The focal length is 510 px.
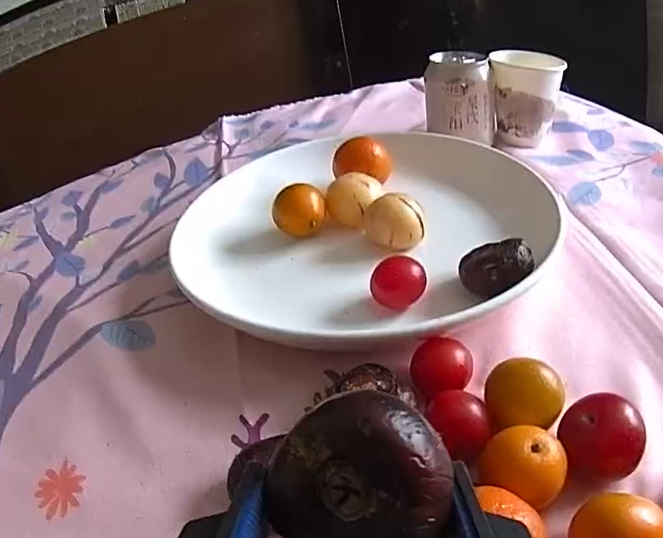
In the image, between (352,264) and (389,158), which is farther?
(389,158)

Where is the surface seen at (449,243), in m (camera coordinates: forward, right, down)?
(0.333, 0.078, -0.018)

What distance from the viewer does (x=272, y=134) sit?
54.4 cm

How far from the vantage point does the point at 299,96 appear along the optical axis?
1155mm

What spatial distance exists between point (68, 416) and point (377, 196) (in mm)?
243

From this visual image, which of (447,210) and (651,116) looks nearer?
(447,210)

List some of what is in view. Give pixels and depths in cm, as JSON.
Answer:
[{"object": "paper cup", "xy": [524, 96], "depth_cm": 42.5}, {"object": "drink can", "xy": [456, 92], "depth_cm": 42.2}]

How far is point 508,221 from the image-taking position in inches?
13.34

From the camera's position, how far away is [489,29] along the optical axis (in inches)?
44.09

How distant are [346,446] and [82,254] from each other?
0.386 metres

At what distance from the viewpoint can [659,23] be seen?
1.219 m

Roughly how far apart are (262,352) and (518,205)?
204 mm

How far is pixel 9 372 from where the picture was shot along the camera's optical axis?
29.6 centimetres

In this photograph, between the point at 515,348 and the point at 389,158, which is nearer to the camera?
the point at 515,348

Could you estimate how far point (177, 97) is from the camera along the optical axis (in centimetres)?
106.6

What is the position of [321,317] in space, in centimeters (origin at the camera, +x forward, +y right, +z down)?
(28.7, -0.6, 2.7)

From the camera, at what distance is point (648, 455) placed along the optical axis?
19.0 cm

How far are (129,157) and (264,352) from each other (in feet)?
3.161
